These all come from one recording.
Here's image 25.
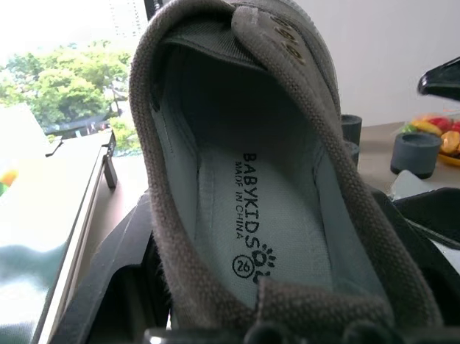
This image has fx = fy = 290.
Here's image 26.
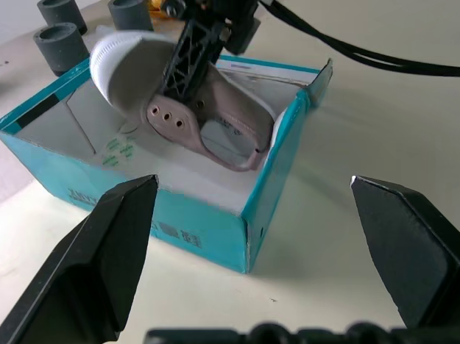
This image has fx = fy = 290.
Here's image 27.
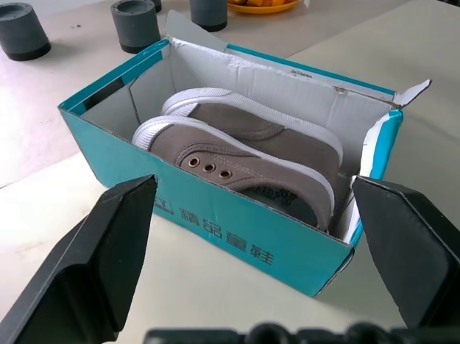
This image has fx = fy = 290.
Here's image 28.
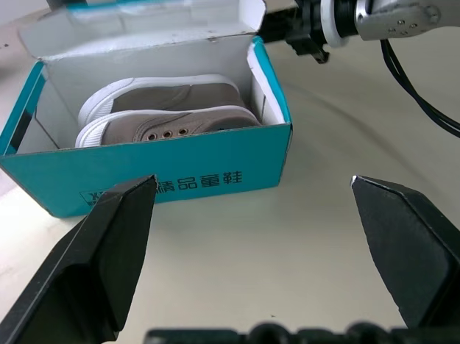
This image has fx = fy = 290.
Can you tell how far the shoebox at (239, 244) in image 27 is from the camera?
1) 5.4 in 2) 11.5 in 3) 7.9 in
3
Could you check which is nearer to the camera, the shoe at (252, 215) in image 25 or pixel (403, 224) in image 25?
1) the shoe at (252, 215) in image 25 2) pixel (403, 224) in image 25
2
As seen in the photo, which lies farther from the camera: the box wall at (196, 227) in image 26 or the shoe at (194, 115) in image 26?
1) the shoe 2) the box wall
1
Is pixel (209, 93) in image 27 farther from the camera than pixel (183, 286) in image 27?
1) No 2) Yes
2
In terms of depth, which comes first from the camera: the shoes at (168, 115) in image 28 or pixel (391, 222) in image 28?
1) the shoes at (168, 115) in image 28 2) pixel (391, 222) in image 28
2
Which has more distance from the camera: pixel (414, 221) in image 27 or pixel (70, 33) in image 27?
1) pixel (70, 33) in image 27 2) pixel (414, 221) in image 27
1
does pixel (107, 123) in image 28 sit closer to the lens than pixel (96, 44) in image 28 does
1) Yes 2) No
1
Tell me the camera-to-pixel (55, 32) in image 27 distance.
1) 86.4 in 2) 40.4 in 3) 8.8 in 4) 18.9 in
4
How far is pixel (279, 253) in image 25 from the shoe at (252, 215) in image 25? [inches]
0.6 in
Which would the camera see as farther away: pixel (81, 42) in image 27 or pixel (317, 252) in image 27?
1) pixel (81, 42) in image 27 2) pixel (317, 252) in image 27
1
